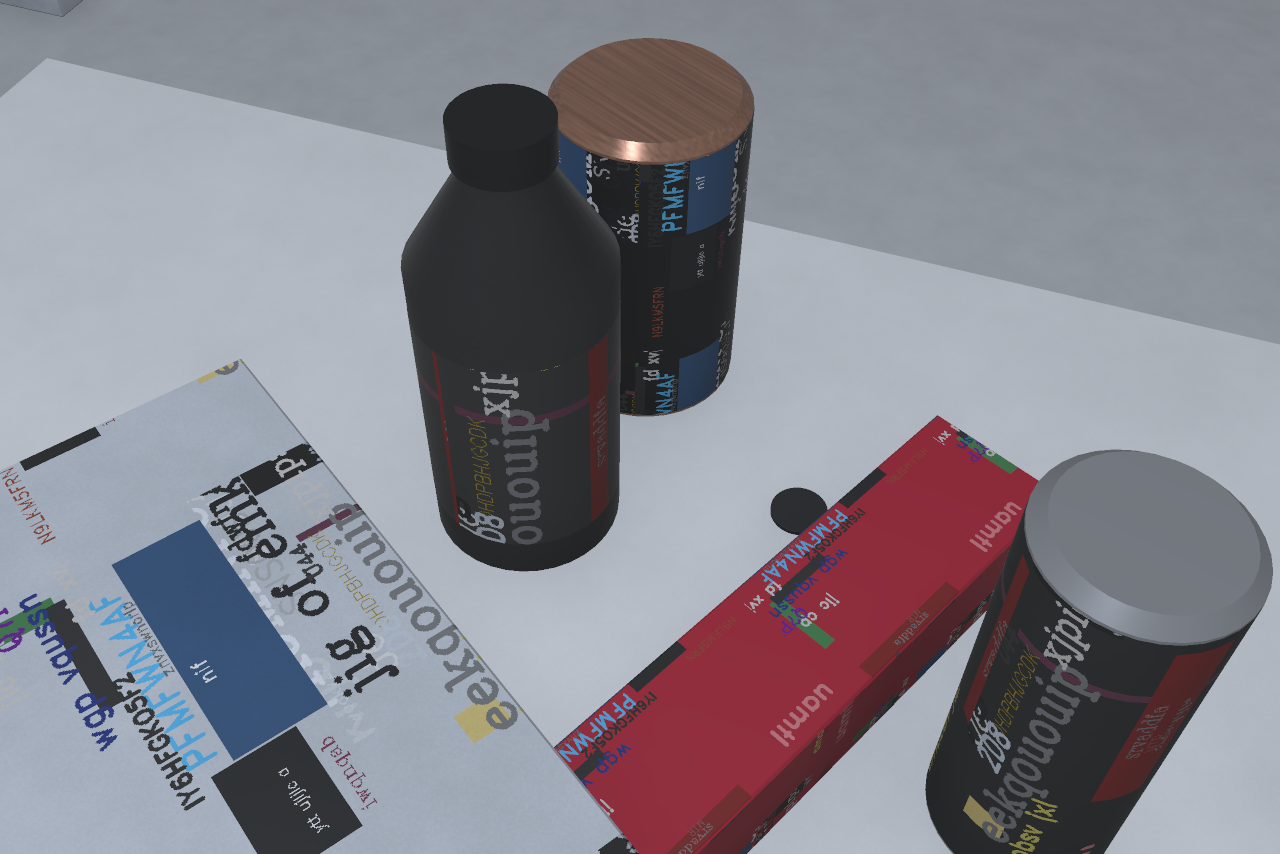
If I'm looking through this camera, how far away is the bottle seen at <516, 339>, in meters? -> 0.361
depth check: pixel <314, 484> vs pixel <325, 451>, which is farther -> pixel <325, 451>
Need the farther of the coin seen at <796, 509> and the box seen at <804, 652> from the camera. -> coin
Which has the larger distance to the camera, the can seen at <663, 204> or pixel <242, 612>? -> can seen at <663, 204>
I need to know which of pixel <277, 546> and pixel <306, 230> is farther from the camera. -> pixel <306, 230>
